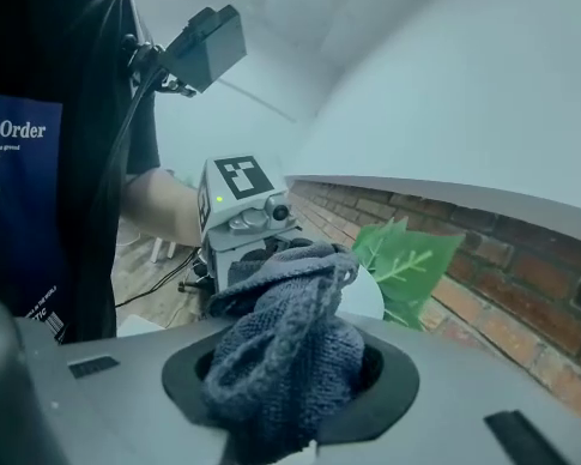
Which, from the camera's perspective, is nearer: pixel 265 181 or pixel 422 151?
pixel 265 181

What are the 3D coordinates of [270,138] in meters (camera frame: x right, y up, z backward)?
(-0.273, 1.253, -2.227)

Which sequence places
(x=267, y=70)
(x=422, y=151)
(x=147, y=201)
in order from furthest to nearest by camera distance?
(x=267, y=70), (x=422, y=151), (x=147, y=201)

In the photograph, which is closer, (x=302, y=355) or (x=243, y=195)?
(x=302, y=355)

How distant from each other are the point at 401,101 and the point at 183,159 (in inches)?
100.34

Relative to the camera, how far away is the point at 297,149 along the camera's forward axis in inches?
90.95

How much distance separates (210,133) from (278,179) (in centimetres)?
252.3

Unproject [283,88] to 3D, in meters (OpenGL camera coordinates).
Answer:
(-0.098, 1.932, -2.019)

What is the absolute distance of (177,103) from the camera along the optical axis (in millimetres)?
1917

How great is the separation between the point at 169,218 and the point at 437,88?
76.1 centimetres

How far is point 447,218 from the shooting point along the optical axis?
0.380 metres

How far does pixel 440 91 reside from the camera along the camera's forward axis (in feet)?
1.140

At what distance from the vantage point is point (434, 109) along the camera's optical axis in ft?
1.175

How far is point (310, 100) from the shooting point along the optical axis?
6.900 ft

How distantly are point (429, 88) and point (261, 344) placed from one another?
0.760 metres

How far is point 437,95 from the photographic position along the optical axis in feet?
1.165

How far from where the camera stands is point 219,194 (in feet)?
0.514

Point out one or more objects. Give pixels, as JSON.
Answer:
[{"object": "cloth", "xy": [288, 358]}, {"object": "pot", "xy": [363, 296]}]
